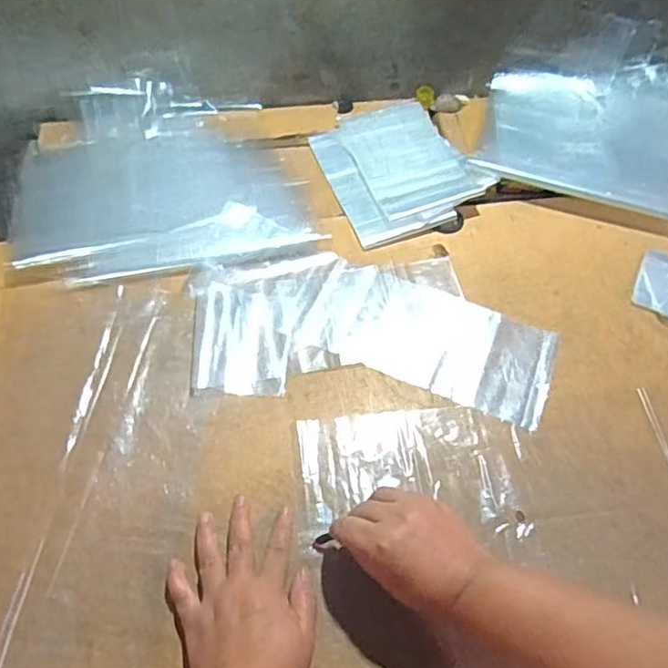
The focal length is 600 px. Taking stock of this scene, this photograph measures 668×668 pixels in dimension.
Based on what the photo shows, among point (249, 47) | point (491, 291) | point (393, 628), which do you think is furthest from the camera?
point (249, 47)

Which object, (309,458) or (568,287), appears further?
(568,287)

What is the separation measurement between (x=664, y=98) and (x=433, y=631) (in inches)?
26.72

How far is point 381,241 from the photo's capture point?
0.652 meters

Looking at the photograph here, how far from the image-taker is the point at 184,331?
1.919 feet

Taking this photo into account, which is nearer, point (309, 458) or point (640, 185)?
point (309, 458)

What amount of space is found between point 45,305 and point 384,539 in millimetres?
404

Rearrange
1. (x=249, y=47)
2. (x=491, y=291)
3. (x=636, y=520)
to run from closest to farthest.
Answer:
(x=636, y=520)
(x=491, y=291)
(x=249, y=47)

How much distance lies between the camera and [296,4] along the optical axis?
653 millimetres

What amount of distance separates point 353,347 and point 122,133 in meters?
0.382

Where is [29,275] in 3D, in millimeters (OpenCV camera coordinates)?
(-305, -58, 605)

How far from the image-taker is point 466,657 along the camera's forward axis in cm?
44.4

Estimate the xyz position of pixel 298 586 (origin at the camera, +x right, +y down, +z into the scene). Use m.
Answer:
(-0.027, 0.194, 0.457)

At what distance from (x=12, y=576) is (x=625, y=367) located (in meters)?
0.569

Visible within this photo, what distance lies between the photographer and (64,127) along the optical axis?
0.731 m

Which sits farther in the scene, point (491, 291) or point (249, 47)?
point (249, 47)

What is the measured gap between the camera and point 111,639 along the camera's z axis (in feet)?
1.461

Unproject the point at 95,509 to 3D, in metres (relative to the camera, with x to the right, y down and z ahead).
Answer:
(-0.197, 0.145, 0.495)

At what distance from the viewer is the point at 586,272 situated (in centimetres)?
64.1

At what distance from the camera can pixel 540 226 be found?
2.205 ft

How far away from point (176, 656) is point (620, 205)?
2.048 feet

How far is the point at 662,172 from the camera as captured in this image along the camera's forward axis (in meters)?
0.684

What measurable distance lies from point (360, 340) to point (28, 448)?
0.312 metres
